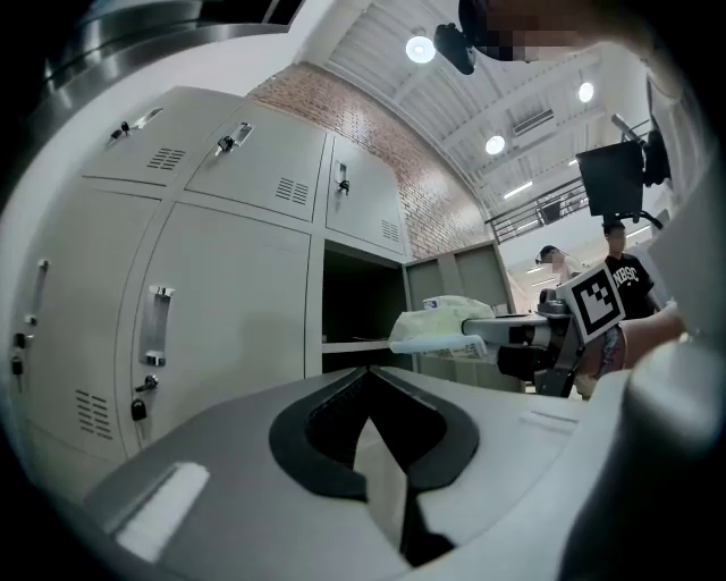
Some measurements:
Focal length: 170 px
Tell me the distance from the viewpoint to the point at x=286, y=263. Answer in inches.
The camera is 11.0 inches from the point at x=286, y=263.
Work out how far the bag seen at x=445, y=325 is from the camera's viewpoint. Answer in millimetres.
Around 218 millimetres.
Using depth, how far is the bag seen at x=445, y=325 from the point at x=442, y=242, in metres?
roughly 1.842 metres
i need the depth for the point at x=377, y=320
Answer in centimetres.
Its depth is about 56.0 centimetres.
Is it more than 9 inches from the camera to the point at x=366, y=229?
yes
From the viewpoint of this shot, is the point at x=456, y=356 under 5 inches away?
no
